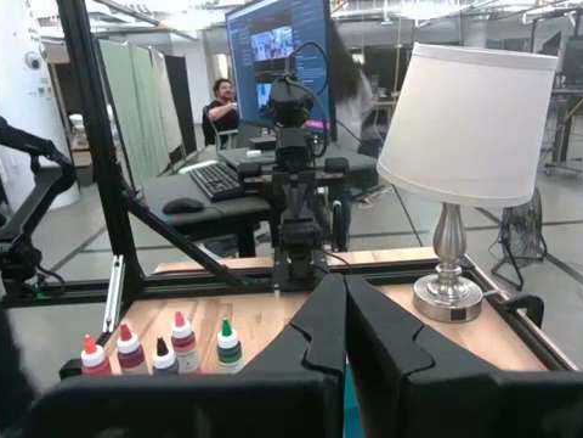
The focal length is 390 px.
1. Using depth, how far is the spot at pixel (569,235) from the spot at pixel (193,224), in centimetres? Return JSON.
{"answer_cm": 312.7}
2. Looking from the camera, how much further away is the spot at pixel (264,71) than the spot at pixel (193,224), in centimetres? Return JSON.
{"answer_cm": 21.9}
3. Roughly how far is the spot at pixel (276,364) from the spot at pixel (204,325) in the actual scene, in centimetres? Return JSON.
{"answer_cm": 73.2}
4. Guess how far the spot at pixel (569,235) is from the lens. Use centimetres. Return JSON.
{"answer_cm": 303.8}
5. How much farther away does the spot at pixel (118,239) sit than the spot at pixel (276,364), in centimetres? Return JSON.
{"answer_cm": 73.9}
